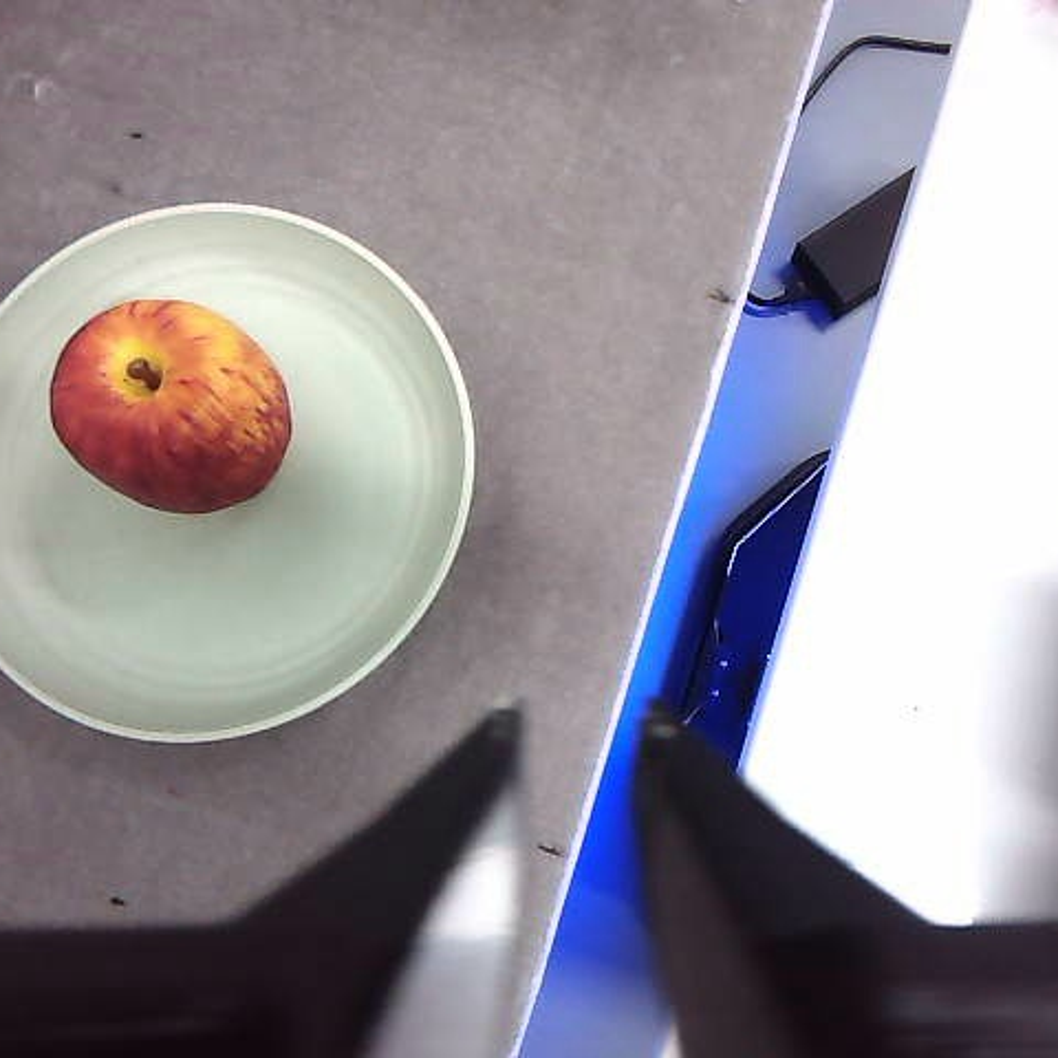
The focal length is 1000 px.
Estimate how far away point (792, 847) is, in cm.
9.1
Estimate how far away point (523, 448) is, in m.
0.384
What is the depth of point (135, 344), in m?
0.303
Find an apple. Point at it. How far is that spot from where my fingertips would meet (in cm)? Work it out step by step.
Where the fingertips would meet: at (580, 732), depth ≈ 13.3 cm
Apple: at (170, 406), depth ≈ 30.6 cm
Ahead = object depth - fingertip depth = 30.6 - 13.3 = 17.3 cm
Right of the fingertips ≈ -12.5 cm
Down from the fingertips ≈ -6.5 cm
Straight-line distance = sqrt(ahead^2 + right^2 + down^2) = sqrt(17.3^2 + (-12.5)^2 + (-6.5)^2) = 22.3 cm
